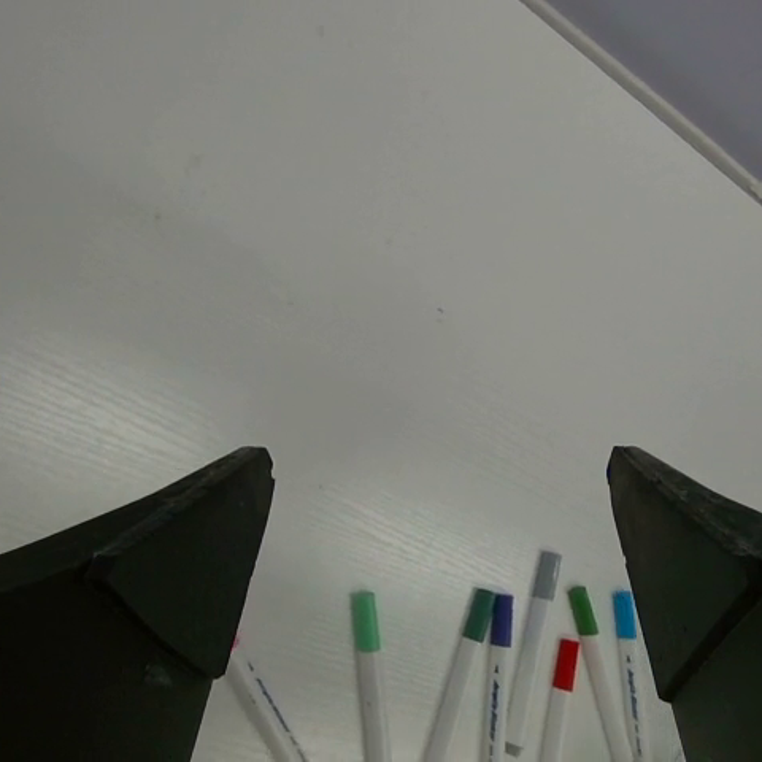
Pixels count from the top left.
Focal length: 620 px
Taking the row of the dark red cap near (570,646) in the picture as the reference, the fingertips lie above it.
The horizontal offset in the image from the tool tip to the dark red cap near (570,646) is 3.0 in right.
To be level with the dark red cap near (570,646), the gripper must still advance 1.6 in.
